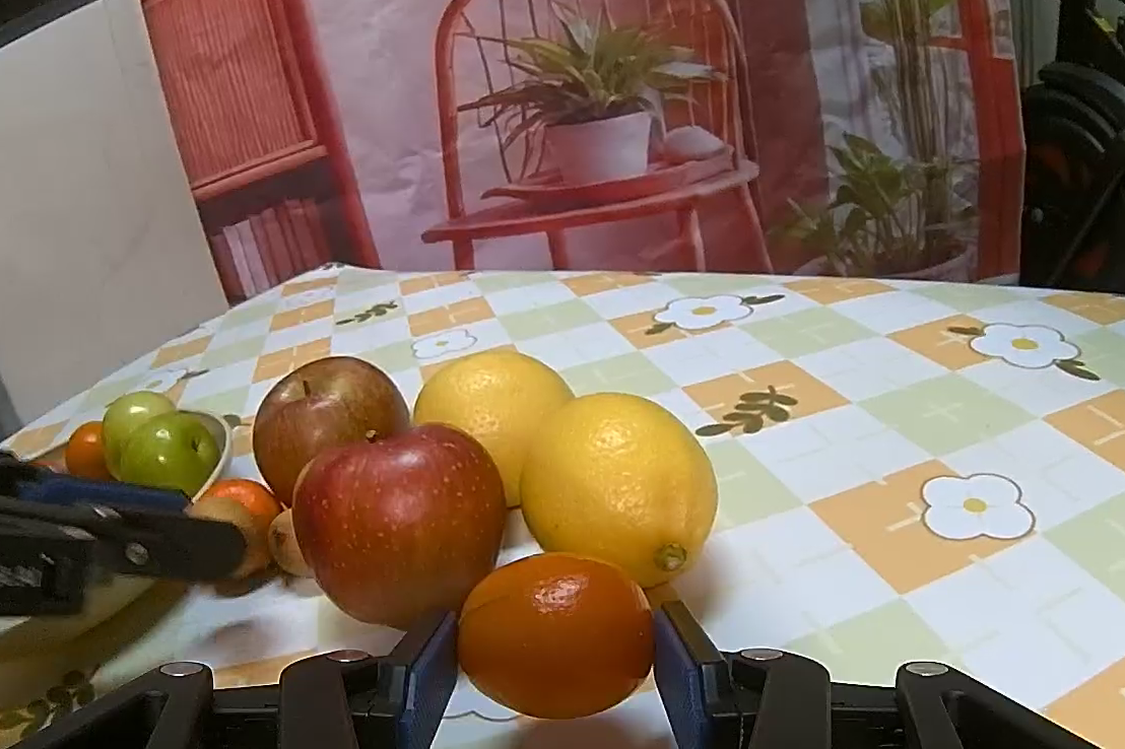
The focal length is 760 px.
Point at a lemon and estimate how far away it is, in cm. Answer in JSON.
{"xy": [619, 488], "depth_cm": 20.0}
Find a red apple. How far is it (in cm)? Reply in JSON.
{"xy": [397, 521], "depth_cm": 19.5}
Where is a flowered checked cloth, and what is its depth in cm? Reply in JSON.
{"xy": [1046, 466], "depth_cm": 22.7}
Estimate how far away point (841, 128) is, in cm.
96.5
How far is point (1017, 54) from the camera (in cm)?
94.5
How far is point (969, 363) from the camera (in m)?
0.30
